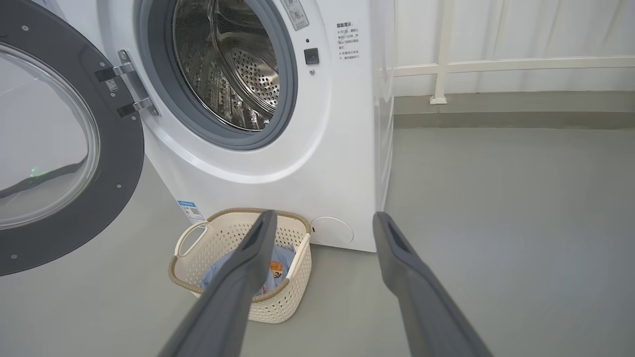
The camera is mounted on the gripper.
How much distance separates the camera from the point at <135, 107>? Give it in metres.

0.501 m

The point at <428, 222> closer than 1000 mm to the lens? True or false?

True

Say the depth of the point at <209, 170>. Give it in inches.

22.9 in

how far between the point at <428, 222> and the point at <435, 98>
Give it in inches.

26.7 in

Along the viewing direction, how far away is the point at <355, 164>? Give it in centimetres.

43.7 cm

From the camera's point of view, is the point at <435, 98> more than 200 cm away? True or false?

False

